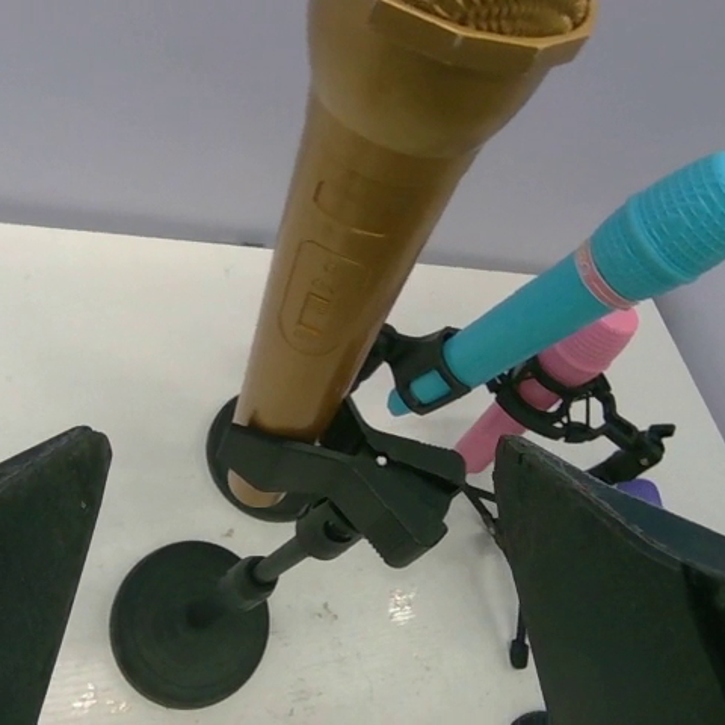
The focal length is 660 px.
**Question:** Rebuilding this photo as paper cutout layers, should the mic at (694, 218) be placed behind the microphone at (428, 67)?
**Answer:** Yes

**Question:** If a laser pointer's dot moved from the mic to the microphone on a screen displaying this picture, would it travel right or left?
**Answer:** Left

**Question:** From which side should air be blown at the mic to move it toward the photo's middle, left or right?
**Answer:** Right

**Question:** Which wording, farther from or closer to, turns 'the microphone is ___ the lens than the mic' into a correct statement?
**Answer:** Closer to

